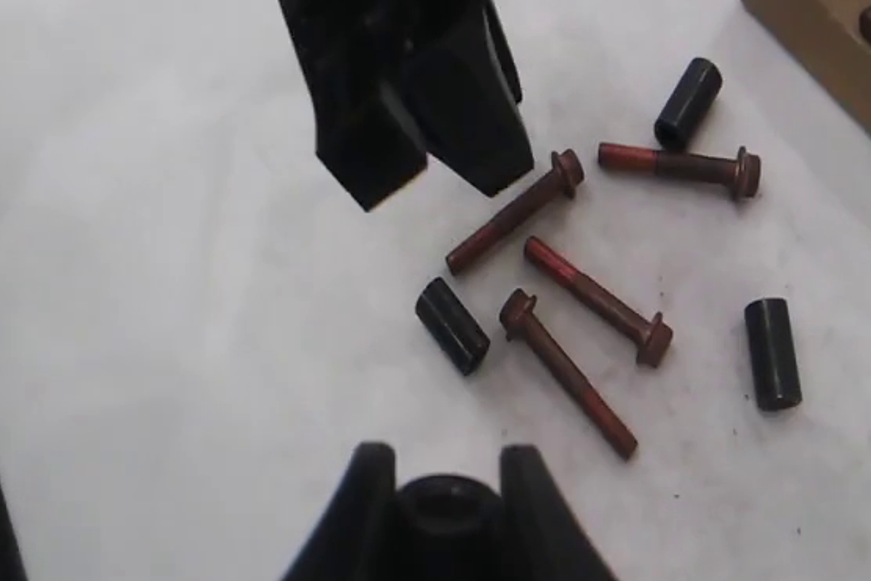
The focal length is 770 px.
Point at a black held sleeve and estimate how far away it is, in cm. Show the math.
Location: (450, 541)
Opposite edges: (393, 574), (500, 577)
Apparent size = sqrt((500 - 393)^2 + (577 - 574)^2) = 107 px
Actual size ≈ 1.4 cm
Depth = focal length * actual size / apparent size = 770 * 1.4 / 107 = 10.1 cm
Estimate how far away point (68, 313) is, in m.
0.342
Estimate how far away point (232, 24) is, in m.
0.367
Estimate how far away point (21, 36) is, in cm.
38.3
